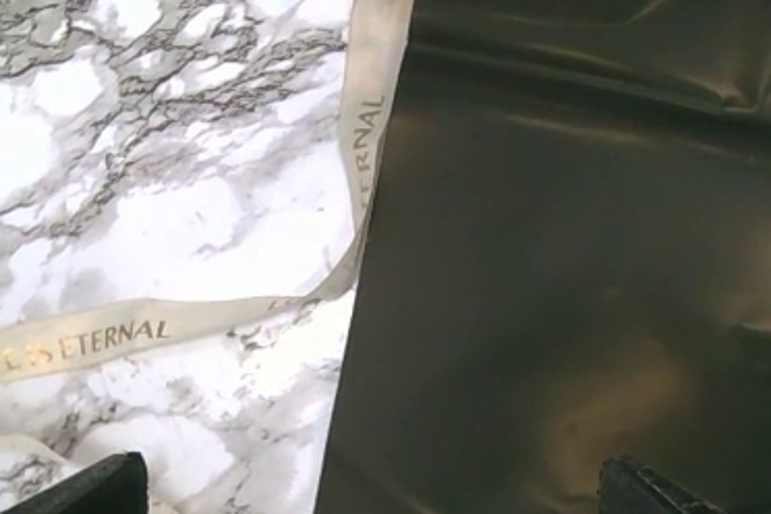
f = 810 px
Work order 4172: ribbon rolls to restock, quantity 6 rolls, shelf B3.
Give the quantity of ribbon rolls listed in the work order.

6 rolls

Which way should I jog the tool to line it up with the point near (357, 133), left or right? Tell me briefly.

Hmm, left.

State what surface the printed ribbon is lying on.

The ribbon is lying on a white and grey marble-patterned surface.

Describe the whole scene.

A pale ribbon with lettering that includes the word "ETERNAL" bends across a white surface with grey marble veining. A dark, glossy, slightly creased sheet covers the right side of the view. Two dark gripper tips show at the bottom edge.

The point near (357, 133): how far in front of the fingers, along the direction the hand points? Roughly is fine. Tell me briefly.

Approx. 0.21m.

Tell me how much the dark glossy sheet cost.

The photo can't show what the dark sheet cost, so I can't tell.

